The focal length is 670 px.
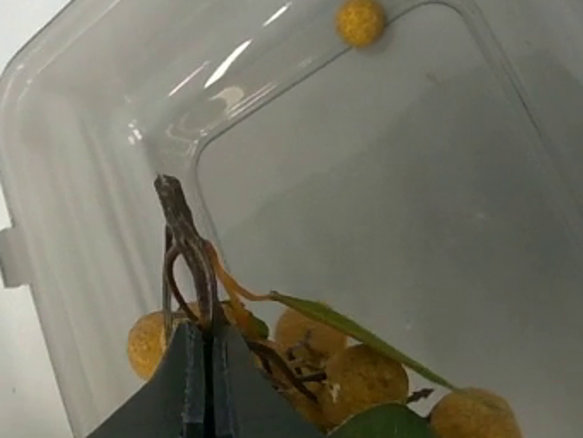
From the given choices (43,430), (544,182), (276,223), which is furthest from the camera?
(43,430)

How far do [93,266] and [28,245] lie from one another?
43 millimetres

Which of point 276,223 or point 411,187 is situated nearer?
point 411,187

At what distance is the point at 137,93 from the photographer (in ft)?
1.334

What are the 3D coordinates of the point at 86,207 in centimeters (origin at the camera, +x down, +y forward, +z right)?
(-0.7, 38.4, -12.1)

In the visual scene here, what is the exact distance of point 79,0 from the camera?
341 mm

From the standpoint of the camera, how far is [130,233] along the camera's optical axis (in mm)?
428

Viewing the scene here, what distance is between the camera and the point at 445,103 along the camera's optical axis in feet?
1.120

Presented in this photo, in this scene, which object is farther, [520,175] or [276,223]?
[276,223]

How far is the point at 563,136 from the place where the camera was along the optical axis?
1.037ft

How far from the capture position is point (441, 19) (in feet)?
1.133

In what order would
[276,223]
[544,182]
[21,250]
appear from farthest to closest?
[276,223], [21,250], [544,182]

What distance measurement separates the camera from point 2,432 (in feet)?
1.557

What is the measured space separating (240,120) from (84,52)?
0.096m

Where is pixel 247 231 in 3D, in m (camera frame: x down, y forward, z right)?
(0.008, 0.389, -0.026)

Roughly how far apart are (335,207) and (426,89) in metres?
0.075

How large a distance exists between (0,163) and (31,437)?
0.708 feet

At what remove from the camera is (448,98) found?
341 mm

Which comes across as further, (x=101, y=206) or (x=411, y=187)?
(x=101, y=206)

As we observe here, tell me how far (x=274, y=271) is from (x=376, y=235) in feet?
0.206

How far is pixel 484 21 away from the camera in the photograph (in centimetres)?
33.5

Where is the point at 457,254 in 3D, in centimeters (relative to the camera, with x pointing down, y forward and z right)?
(1.7, 33.4, 7.9)

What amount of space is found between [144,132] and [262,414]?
35.1cm
